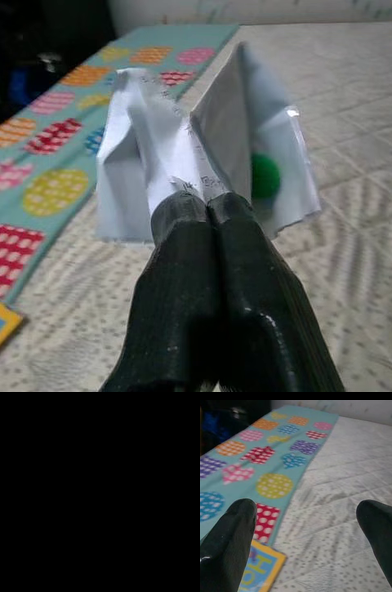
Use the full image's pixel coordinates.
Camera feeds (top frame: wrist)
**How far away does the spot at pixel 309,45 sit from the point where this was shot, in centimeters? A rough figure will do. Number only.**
100

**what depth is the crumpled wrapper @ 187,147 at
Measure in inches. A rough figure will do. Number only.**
5

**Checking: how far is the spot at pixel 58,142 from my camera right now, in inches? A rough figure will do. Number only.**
31

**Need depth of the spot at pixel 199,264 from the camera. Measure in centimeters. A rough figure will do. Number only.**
6

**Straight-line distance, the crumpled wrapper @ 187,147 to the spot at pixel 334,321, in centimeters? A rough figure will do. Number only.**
36

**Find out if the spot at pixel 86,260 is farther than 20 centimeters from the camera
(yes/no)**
yes

